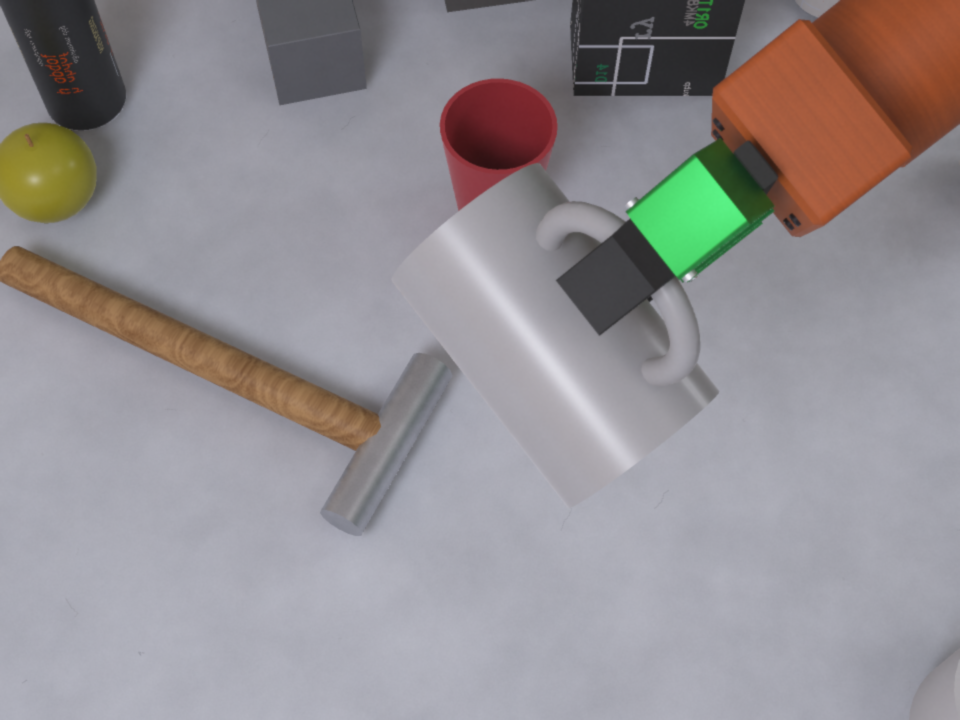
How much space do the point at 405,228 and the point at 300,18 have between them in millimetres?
149

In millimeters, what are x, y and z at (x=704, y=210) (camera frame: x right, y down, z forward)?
(65, -43, 390)

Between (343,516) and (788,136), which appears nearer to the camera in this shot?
(788,136)

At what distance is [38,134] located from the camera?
82.4 centimetres

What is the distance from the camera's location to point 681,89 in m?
0.905

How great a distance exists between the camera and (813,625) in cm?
74.6

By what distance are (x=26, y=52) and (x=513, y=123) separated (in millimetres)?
301

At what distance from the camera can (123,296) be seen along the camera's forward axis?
814 mm

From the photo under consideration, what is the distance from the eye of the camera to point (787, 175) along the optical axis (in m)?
0.405

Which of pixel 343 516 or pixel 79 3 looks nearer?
pixel 343 516

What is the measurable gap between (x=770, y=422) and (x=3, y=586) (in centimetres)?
44.8

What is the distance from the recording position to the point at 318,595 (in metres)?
0.752

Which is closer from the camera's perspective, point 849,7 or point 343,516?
point 849,7

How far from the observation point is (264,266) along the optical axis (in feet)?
2.784

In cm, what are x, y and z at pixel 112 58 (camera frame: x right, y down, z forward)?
(-23.5, -19.3, 86.7)

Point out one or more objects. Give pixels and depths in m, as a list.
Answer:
- hammer (256, 381): 0.785 m

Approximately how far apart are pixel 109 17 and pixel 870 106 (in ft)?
2.215

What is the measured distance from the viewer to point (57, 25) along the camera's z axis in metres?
0.802
